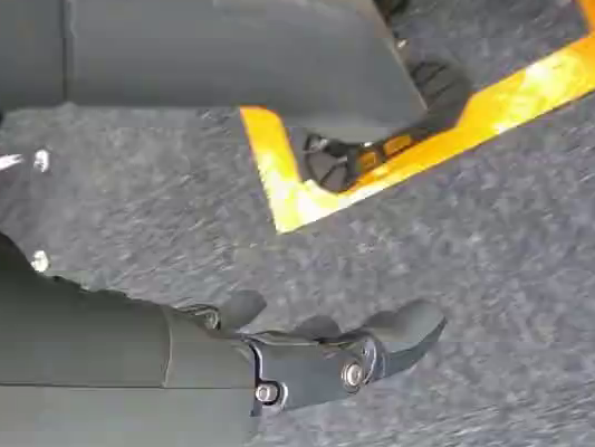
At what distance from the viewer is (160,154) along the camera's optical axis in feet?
3.132

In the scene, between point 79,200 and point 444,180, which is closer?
point 444,180

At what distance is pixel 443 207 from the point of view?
0.674 meters

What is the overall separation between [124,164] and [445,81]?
65.5 cm

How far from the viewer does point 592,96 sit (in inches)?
23.19

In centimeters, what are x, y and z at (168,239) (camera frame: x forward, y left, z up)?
(93.5, 24.8, -3.2)

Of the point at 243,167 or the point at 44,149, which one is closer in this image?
the point at 243,167

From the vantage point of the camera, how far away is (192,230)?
90.6 centimetres

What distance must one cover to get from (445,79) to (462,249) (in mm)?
235

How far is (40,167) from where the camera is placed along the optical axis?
112.5 cm

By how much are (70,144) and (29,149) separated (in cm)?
14.3

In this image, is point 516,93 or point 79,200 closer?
point 516,93

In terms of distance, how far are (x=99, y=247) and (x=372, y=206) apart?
0.609 meters

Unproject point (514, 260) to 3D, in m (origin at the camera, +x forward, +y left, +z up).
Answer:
(0.623, -0.285, -0.049)

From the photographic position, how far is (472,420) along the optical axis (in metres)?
0.640

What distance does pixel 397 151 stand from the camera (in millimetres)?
702

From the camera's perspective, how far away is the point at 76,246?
3.476 feet

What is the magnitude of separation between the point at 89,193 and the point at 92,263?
0.485 ft

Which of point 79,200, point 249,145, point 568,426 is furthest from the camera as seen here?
point 79,200

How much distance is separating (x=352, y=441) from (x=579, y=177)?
0.495 meters

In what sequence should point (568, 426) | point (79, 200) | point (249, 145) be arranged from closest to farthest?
point (568, 426), point (249, 145), point (79, 200)

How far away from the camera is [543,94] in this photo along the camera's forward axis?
0.618 meters

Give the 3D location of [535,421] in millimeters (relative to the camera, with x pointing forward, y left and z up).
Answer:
(600, -306, -255)
